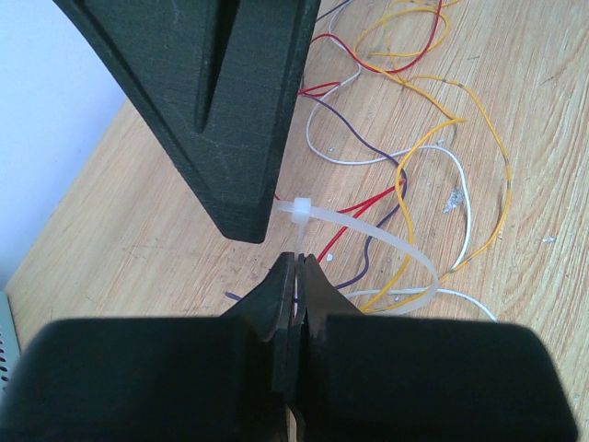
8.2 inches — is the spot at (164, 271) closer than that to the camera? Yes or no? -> No.
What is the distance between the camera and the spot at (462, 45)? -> About 10.5 inches.
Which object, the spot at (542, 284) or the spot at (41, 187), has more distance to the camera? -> The spot at (41, 187).
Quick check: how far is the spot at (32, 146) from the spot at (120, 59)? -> About 22.4 inches.
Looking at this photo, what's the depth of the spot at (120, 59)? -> About 3.1 inches.
